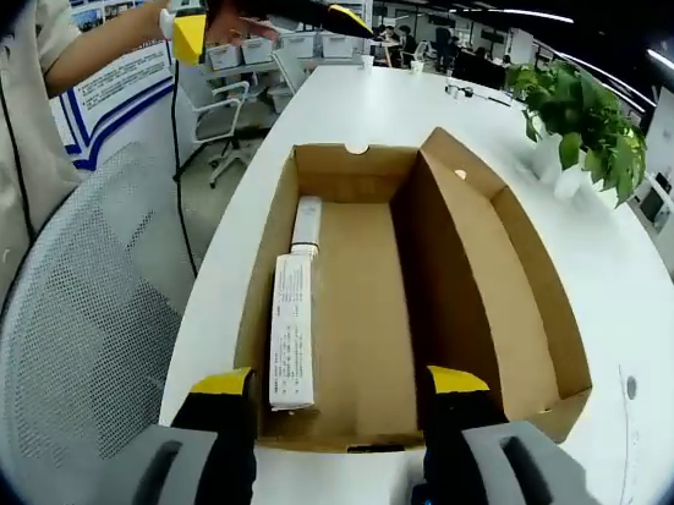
is the spot at (462,204) further away than 300 millimetres from cam
Yes or no?
Answer: no
Which object has the greater depth, the spot at (288,404) or the spot at (223,329)?
Answer: the spot at (223,329)
From where this photo was taken, how far away is the spot at (559,270)?
Answer: around 272 millimetres
which one is more distant the spot at (144,371) or the spot at (530,379)
Answer: the spot at (144,371)
